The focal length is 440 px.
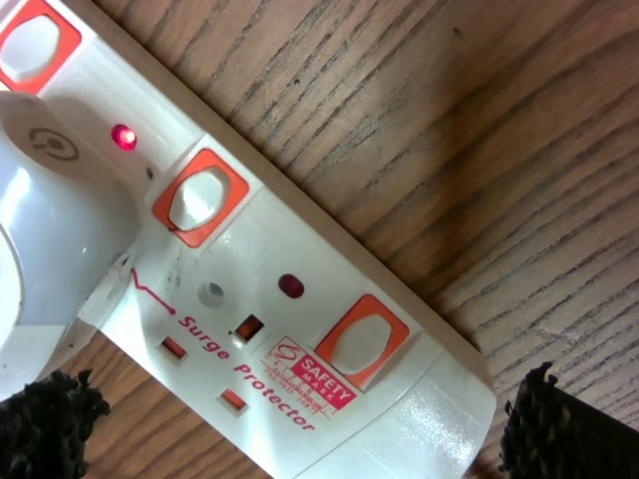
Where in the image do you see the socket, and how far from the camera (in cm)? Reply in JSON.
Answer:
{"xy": [320, 333], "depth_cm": 11.2}

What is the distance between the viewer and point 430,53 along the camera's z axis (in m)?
0.110

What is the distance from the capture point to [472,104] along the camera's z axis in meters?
0.112

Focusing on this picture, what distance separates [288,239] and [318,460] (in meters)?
0.065

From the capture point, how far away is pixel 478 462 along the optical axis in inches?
5.77

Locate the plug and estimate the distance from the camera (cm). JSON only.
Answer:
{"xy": [3, 228], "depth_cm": 7.6}

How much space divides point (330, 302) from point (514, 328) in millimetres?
57

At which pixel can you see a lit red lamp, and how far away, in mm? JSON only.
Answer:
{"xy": [123, 136], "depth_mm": 104}

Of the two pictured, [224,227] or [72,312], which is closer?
[72,312]

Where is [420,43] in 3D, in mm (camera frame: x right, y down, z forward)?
(25, -49, 109)

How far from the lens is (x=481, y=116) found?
11.2cm

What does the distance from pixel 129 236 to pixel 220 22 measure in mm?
64

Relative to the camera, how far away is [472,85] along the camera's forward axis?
0.362 ft

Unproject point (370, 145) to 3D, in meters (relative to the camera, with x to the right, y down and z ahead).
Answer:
(0.014, -0.026, 0.119)

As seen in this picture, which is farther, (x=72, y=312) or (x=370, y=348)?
(x=370, y=348)

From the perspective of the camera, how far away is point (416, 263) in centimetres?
12.7

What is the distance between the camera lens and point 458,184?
0.118m

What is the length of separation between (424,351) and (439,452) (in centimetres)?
2.9

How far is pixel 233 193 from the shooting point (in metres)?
0.108
